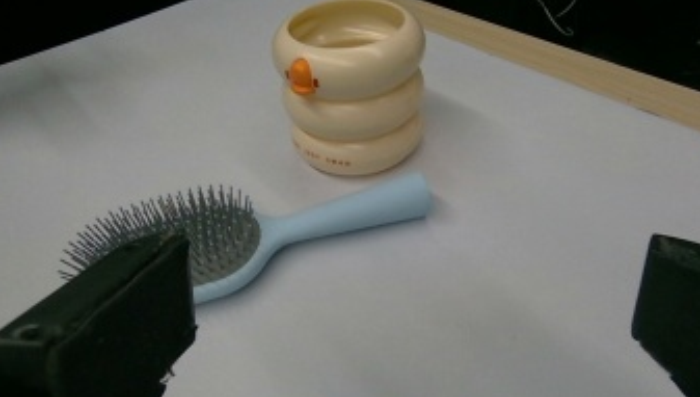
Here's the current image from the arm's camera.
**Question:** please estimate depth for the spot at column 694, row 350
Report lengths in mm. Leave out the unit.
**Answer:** 71

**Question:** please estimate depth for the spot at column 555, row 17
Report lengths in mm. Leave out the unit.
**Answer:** 1596

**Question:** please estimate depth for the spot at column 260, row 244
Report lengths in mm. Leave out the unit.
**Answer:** 282

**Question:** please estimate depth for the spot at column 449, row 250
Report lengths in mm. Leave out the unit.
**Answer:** 284

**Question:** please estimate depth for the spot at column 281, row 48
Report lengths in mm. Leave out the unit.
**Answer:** 292

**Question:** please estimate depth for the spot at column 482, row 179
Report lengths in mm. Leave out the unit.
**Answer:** 326

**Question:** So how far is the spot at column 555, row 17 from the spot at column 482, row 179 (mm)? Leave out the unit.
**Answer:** 1556

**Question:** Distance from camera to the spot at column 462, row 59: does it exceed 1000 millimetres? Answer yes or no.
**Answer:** No

